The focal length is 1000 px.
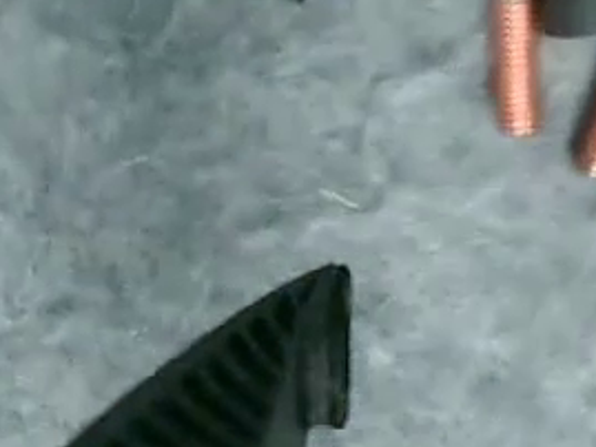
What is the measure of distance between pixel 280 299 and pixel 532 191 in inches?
4.15

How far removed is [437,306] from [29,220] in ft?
0.290

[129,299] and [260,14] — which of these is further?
[129,299]

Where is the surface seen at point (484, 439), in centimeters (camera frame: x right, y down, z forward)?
(4.0, 4.7, 22.0)

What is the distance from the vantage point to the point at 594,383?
213 mm

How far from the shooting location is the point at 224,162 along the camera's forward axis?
0.213m

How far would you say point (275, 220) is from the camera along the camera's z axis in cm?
21.4

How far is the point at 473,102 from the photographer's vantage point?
201mm

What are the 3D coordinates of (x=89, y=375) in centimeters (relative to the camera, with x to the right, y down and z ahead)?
(-4.4, 3.2, 23.1)

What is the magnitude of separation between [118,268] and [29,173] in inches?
1.07

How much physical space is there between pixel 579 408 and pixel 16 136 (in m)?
0.132

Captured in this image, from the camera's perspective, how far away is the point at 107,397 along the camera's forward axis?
0.760ft

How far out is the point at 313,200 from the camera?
21.2cm

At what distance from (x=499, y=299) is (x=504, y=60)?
52 mm

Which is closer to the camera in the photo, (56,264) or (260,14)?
(260,14)

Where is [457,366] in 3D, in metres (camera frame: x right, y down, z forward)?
(0.034, 0.031, 0.216)

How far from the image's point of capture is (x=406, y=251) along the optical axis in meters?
0.212

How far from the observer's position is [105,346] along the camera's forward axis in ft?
0.748

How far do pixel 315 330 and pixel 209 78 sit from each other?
0.354 ft

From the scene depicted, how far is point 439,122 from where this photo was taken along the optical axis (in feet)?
0.667
